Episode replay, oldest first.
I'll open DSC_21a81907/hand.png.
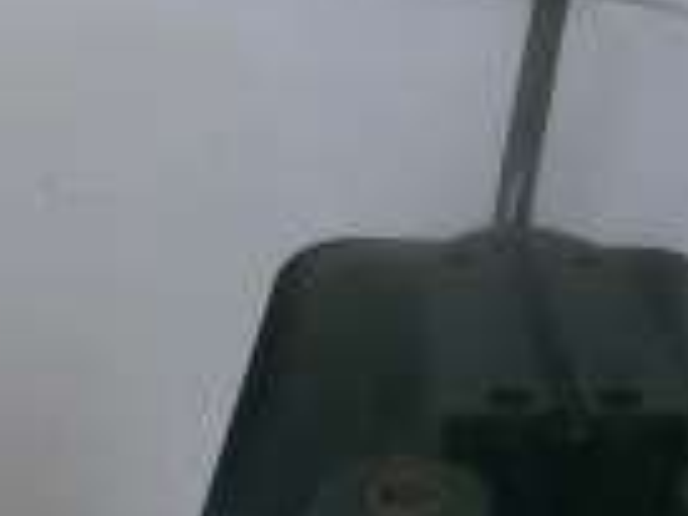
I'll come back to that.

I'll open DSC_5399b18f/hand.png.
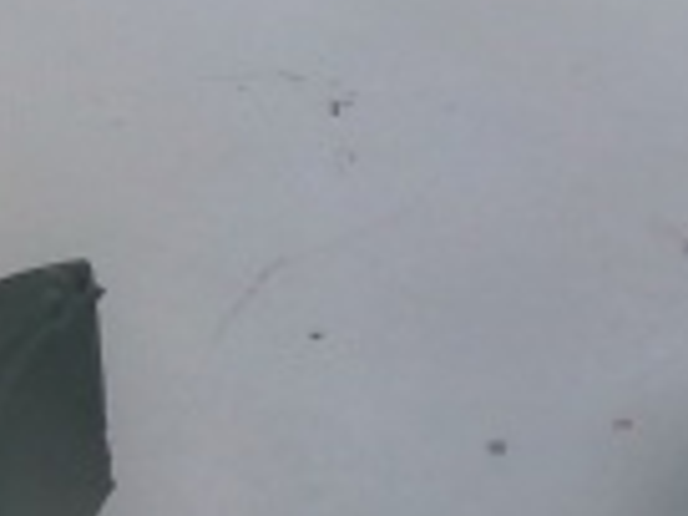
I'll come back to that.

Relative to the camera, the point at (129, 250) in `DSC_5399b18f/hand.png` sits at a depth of 10 in.
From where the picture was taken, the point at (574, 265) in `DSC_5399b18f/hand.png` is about 9 in away.
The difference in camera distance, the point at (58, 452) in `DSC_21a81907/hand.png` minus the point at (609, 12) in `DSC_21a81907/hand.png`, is -5 in.
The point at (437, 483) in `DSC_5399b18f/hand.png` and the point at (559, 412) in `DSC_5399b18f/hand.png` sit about 1 in from each other.
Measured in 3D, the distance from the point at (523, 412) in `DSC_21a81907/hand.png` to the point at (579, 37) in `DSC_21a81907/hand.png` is 10 in.
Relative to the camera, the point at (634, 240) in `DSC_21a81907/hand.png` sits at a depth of 9 in.
